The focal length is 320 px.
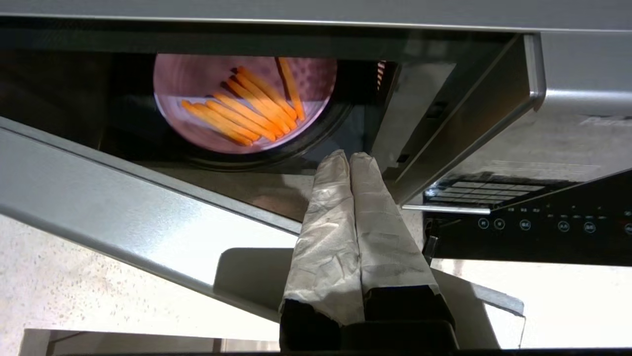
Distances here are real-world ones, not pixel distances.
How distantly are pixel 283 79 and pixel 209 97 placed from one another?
0.294 ft

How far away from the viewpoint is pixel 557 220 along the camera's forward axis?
15.20 inches

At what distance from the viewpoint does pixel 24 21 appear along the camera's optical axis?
15.0cm

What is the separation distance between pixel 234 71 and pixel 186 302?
11.26 inches

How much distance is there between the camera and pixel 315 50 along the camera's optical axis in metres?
0.153

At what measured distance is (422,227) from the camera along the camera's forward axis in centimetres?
39.4

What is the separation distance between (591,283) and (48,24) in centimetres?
53.4

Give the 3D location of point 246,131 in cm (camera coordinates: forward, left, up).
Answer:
(35.8, 7.8, 5.6)

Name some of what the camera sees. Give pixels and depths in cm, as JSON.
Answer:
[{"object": "lilac plate", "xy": [197, 133], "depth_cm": 35.7}, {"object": "keypad panel", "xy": [493, 190], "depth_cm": 27.4}]

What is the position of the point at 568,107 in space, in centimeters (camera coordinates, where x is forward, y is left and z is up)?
(12.7, -10.0, 3.0)

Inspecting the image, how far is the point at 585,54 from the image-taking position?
12.4 centimetres

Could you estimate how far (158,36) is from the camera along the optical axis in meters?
0.153

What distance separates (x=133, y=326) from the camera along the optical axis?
389 mm

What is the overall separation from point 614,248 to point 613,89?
0.368 metres

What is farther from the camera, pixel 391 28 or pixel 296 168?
pixel 296 168

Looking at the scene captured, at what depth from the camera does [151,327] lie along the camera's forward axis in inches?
15.26

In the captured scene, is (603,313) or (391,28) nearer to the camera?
(391,28)
